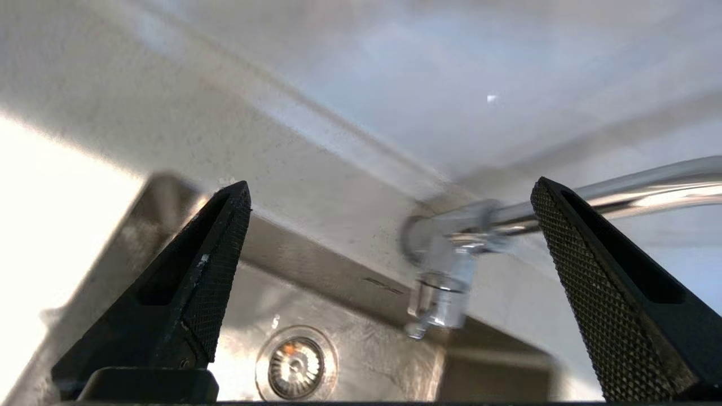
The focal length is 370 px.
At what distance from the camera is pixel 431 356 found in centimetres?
58.7

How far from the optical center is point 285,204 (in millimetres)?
347

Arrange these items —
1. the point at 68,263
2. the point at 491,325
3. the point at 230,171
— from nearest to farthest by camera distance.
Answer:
the point at 68,263 → the point at 230,171 → the point at 491,325

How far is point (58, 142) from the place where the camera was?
0.860 ft

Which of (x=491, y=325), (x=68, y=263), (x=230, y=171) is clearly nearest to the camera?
(x=68, y=263)

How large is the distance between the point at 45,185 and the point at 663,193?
376mm

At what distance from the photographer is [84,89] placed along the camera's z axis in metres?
0.278

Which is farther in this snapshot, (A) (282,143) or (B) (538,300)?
(B) (538,300)

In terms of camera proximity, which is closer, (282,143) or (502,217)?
(502,217)

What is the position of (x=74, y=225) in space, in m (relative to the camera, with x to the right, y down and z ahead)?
(-0.206, 0.013, 0.257)

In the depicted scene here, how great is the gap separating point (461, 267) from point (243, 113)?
24.3 centimetres

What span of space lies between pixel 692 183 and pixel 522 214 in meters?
0.101

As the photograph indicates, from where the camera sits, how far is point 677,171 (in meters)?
0.171

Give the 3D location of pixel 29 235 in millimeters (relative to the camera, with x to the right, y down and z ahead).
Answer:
(-224, 18, 241)

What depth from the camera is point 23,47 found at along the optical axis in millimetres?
263

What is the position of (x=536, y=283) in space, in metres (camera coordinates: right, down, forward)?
(0.250, 0.109, 0.519)

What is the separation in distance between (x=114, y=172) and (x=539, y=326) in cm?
53.6

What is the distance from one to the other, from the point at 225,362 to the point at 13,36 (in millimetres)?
408

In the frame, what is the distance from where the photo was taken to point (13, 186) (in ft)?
0.794

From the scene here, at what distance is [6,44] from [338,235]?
0.294m

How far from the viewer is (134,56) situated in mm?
298

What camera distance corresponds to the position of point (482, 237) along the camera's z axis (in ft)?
0.952

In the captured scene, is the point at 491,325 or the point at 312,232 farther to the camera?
the point at 491,325
